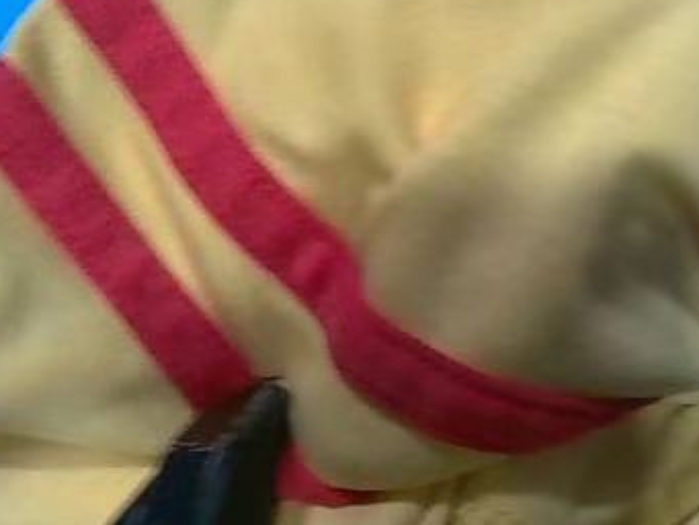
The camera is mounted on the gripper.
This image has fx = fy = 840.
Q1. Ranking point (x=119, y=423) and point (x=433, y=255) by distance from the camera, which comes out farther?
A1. Point (x=119, y=423).

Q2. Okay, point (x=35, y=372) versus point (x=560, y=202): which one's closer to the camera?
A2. Point (x=560, y=202).

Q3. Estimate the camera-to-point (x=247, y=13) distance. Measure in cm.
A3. Close to 10.6 cm.

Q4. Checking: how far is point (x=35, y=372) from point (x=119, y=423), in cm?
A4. I'd say 1.2 cm.

